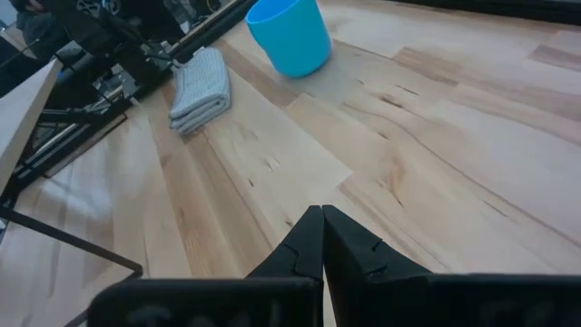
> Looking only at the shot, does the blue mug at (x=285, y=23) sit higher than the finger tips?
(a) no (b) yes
(b) yes
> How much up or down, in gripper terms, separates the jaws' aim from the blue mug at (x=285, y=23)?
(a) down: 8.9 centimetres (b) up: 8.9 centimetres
(b) up: 8.9 centimetres
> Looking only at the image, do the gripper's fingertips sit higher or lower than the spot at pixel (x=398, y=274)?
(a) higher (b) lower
(a) higher
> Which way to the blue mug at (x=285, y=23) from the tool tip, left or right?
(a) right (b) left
(b) left
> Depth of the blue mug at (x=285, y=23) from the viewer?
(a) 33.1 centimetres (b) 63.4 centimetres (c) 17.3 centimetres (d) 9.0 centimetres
(a) 33.1 centimetres
